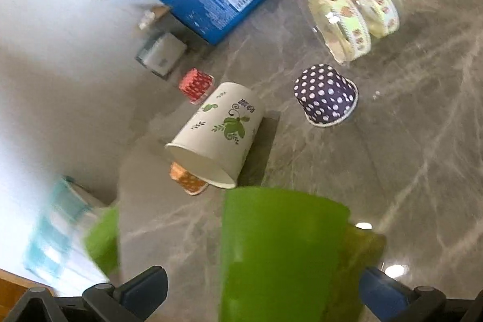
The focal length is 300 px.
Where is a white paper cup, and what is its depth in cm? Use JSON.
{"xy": [212, 146], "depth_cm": 23.0}
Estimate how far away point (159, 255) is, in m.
0.317
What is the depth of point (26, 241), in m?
0.823
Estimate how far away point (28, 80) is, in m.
0.532
